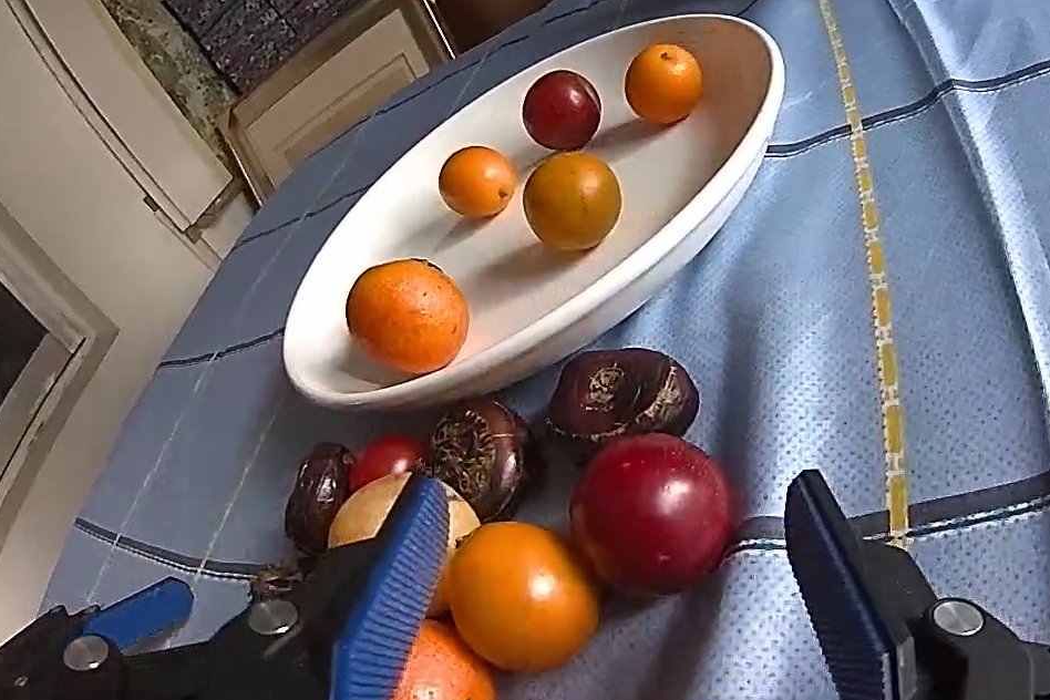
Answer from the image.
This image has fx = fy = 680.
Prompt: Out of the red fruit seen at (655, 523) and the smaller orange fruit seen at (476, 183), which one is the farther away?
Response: the smaller orange fruit

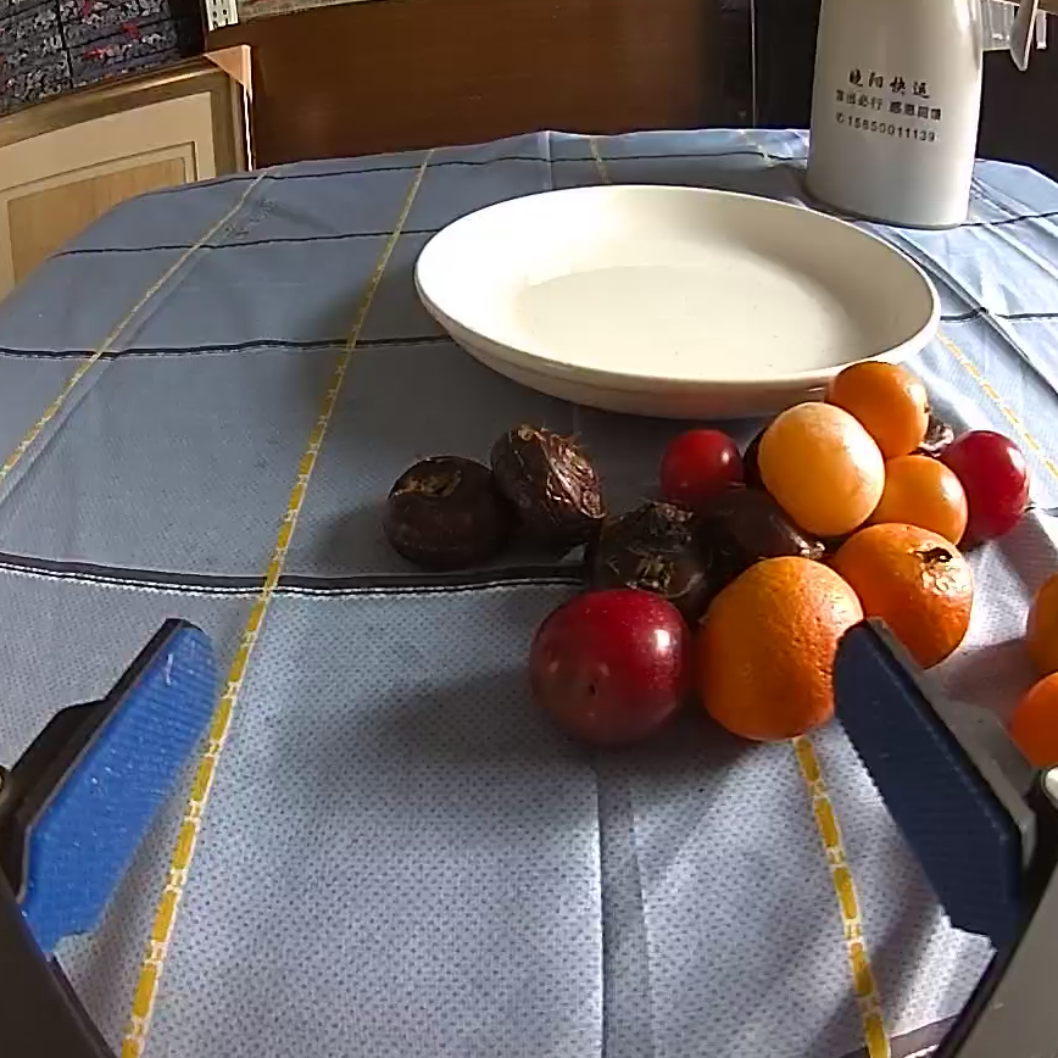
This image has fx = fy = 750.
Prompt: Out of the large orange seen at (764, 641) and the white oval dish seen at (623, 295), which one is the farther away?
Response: the white oval dish

